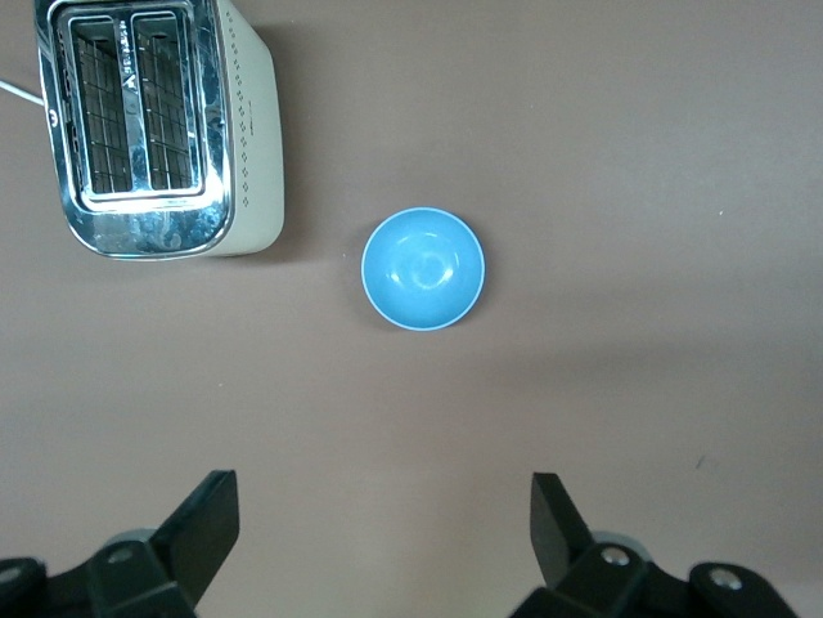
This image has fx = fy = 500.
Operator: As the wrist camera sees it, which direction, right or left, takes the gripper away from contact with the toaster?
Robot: right
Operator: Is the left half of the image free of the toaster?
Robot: no
